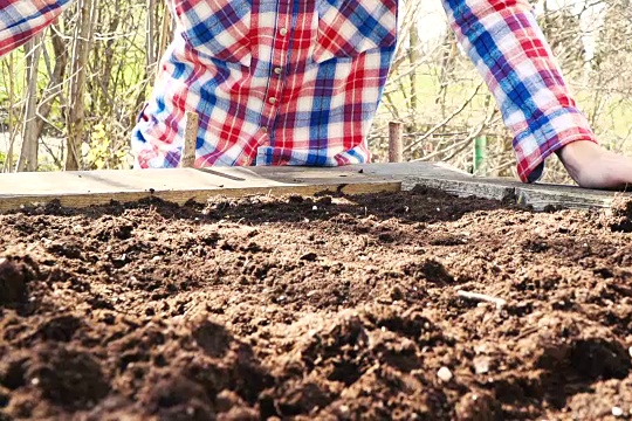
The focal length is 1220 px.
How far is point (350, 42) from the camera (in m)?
1.80
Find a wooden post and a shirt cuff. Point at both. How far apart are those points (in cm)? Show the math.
Wooden post: pixel (190, 140), depth ≈ 167.9 cm
Shirt cuff: pixel (548, 139), depth ≈ 153.1 cm
Offset in the image plane ≈ 47.0 cm
Depth offset = 167.9 - 153.1 = 14.8 cm
Total distance = √(offset in the image plane² + depth offset²) = √(47.0² + 14.8²) = 49.3 cm
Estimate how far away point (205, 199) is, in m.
1.46
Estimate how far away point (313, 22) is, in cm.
175.9
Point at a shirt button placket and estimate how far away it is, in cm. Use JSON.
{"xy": [277, 64], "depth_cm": 176.3}
